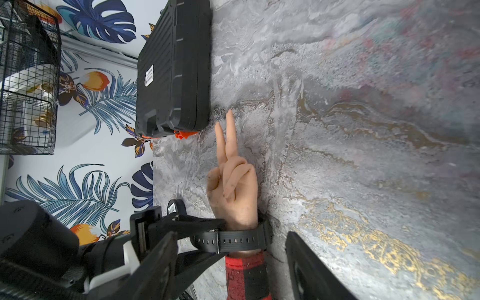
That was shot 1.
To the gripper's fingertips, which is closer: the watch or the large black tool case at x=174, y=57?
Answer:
watch
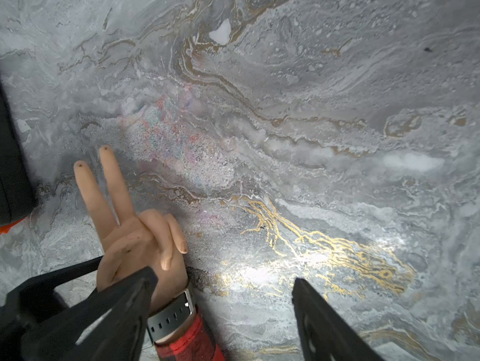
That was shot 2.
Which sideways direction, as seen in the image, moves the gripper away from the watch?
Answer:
right
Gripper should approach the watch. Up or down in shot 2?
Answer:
down
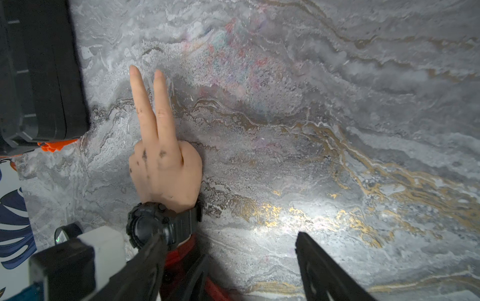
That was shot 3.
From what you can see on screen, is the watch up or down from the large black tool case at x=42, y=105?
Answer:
down
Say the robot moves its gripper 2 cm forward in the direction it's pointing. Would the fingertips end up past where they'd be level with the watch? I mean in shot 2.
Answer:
no
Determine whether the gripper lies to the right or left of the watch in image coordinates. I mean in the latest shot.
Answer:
right
